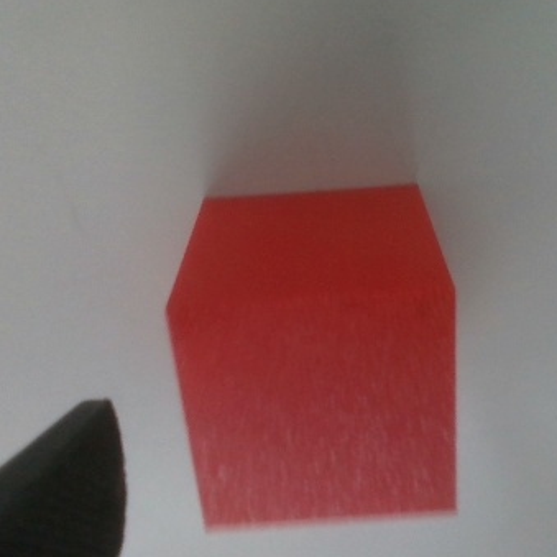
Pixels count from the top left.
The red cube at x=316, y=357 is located 0.6 in from the end effector's fingertips.
